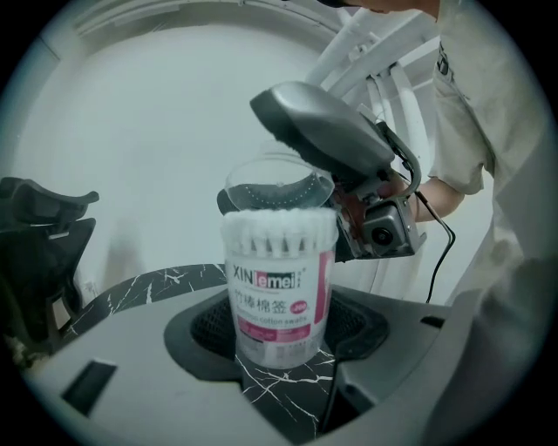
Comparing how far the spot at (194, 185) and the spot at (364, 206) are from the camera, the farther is the spot at (194, 185).
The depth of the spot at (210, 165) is 60 cm.
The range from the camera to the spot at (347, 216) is 12 cm.
